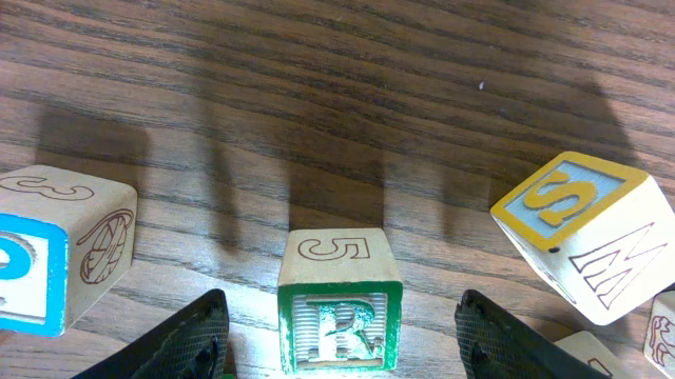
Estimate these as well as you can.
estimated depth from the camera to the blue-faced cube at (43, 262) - 74 millimeters
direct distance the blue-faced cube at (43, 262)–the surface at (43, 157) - 40 millimeters
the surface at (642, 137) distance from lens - 104 millimeters
